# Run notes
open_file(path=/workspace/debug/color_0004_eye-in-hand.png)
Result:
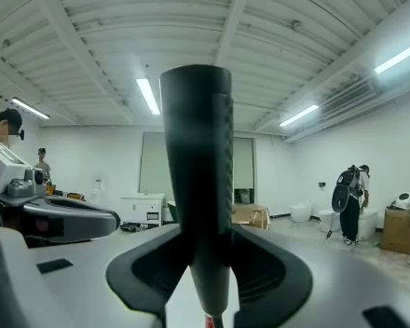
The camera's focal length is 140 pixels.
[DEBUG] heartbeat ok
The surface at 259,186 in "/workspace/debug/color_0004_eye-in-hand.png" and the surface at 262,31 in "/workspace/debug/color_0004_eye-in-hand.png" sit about 3.9m from each other.
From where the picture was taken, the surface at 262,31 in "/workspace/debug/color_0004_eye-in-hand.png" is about 1.2m away.
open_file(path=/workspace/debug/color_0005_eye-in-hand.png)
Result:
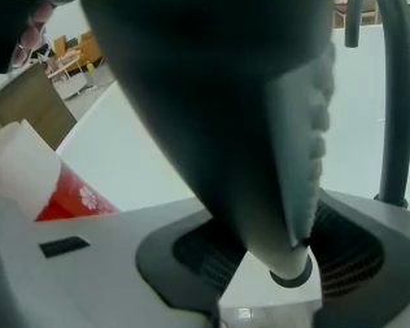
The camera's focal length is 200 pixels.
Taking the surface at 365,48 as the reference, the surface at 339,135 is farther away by 0.3m.
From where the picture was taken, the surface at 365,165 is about 0.7m away.
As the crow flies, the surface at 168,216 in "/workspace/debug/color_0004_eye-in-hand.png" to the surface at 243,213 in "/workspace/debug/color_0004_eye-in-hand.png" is 2.1m.
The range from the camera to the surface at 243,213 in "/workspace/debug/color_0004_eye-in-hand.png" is 2.7m.
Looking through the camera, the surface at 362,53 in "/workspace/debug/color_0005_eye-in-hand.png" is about 0.5m away.
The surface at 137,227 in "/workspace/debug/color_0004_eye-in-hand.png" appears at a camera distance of 3.1m.
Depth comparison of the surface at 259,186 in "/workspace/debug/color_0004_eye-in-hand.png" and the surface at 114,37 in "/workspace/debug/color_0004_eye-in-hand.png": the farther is the surface at 259,186 in "/workspace/debug/color_0004_eye-in-hand.png".
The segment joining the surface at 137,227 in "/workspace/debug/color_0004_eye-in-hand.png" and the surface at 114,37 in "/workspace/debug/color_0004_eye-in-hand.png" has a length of 3.7m.
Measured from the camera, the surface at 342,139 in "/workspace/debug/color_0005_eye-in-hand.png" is 0.8m away.
